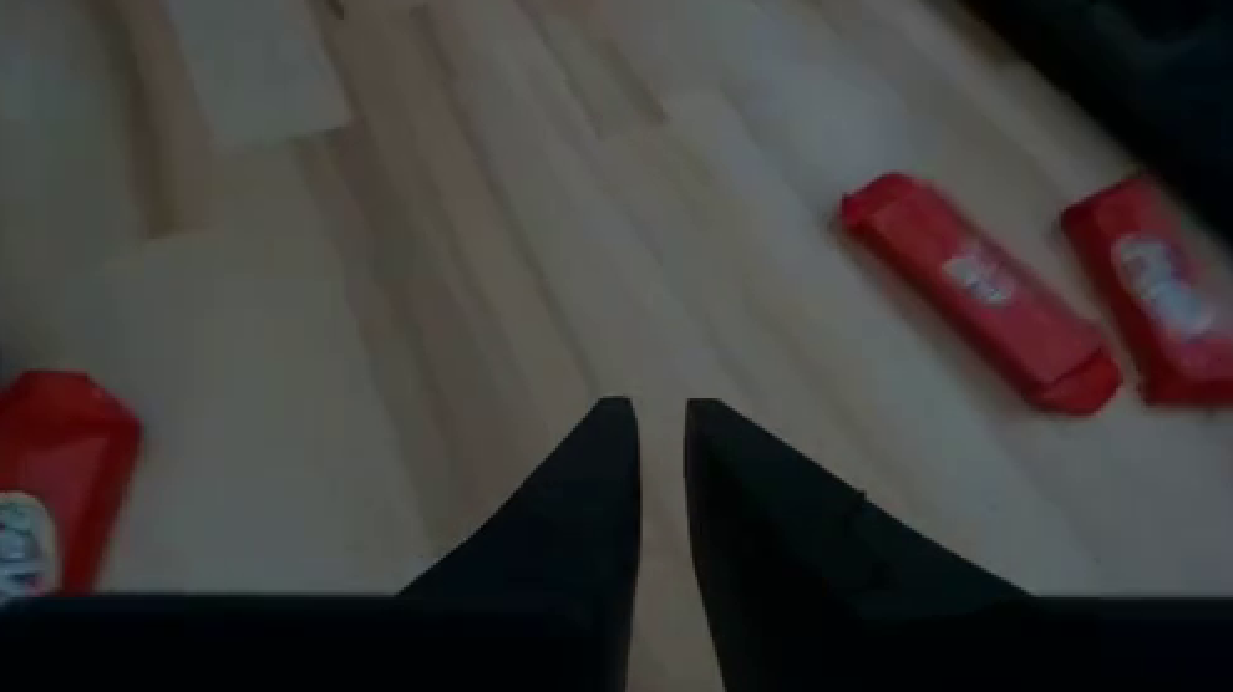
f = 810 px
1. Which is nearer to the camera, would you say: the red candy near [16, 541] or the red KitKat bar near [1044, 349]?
the red candy
